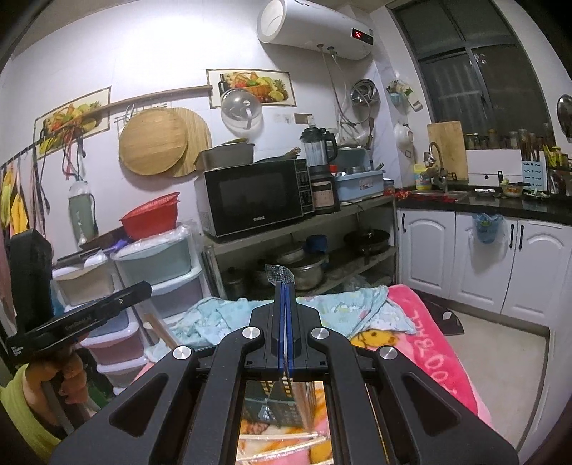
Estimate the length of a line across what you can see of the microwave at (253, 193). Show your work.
Actual size ~ 26.5 cm
Opposite edges: (249, 164), (258, 229)
Size in pixels = sqrt((258 - 249)**2 + (229 - 164)**2) = 66 px
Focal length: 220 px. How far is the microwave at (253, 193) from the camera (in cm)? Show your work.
Distance from the camera = focal length * actual size / size in pixels = 220 * 26.5 / 66 = 88.3 cm
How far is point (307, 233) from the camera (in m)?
1.455
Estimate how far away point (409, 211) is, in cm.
124.9
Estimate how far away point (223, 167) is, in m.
0.812
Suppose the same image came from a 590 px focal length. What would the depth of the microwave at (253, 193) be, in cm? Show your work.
Distance from the camera = focal length * actual size / size in pixels = 590 * 26.5 / 66 = 236.9 cm
